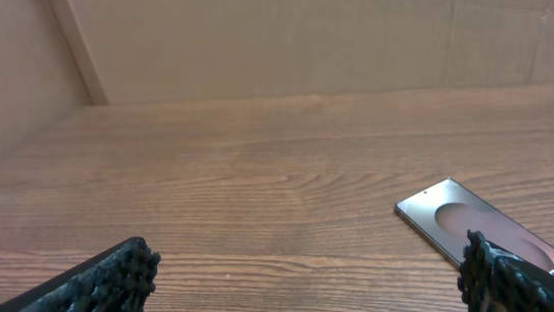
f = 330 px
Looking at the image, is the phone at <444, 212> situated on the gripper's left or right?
right

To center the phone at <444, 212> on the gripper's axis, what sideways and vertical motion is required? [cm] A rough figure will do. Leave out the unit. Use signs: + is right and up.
[13, -13]

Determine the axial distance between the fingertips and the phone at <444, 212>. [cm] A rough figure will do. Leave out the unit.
18

